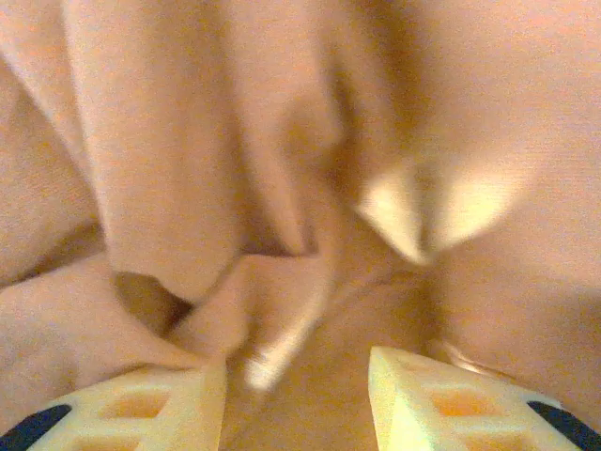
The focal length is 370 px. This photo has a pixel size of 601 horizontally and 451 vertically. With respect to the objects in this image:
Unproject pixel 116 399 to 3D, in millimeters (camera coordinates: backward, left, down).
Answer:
(-64, 31, 30)

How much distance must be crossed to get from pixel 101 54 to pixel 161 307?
0.168 ft

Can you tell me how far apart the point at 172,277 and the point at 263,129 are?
36 millimetres

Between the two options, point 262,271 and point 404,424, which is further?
point 262,271

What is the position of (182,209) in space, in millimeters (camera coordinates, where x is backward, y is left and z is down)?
(-73, 22, -3)

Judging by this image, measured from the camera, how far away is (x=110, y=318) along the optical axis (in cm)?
7.2

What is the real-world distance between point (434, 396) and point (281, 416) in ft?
0.153

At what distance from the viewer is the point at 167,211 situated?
0.071m

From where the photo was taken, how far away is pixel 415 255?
97 millimetres

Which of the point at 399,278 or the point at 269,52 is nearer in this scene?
the point at 269,52

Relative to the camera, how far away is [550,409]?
0.199ft

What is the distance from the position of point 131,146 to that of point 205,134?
14mm

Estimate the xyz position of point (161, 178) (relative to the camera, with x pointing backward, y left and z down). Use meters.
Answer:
(-0.069, 0.025, -0.009)

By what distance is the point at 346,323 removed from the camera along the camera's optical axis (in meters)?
0.099

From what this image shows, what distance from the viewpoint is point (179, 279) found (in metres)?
0.078

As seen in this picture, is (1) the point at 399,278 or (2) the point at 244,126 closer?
(2) the point at 244,126

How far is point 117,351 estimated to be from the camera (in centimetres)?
7.3

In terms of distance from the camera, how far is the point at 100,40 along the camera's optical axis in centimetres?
6.0

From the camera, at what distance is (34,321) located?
0.237 feet
